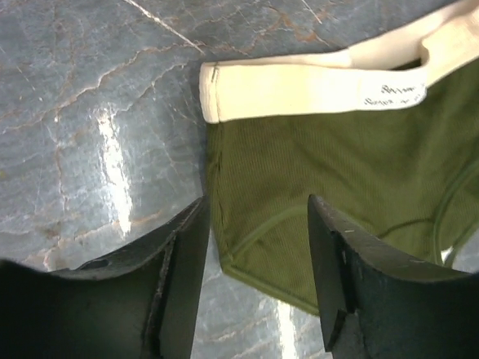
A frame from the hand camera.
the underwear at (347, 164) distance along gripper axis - 9 centimetres.
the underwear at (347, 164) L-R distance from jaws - Right by 7 centimetres.
